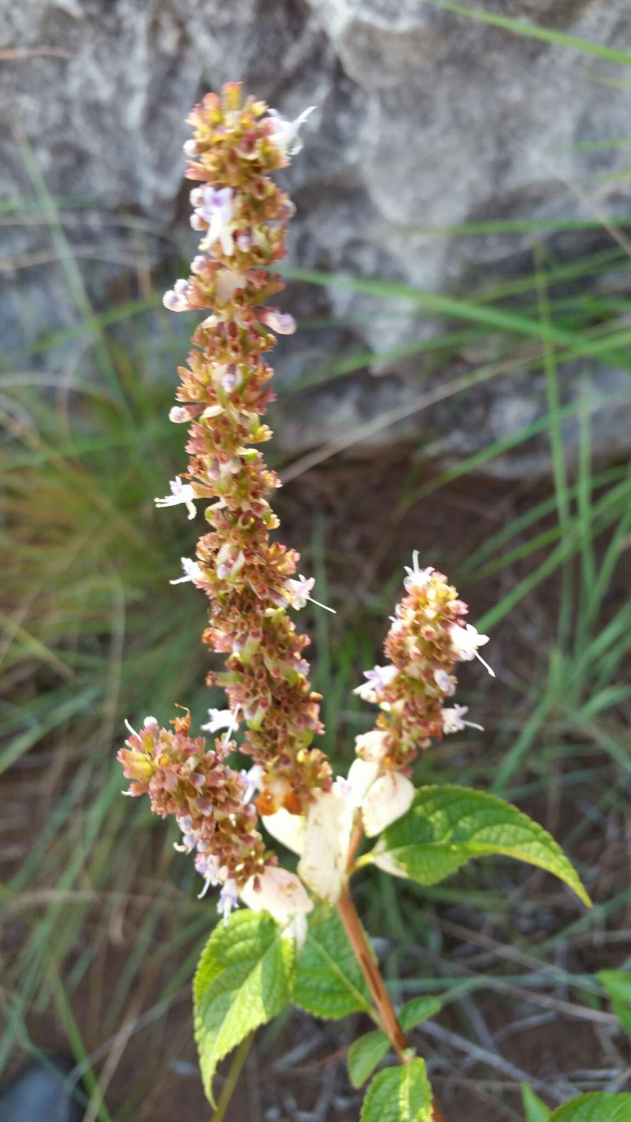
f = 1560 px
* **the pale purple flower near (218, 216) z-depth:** 0.21 meters.
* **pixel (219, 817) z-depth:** 0.24 meters.
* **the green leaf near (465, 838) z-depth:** 0.27 meters.
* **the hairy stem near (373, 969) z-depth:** 0.26 meters.
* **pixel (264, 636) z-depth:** 0.24 meters.
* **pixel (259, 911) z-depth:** 0.27 meters.
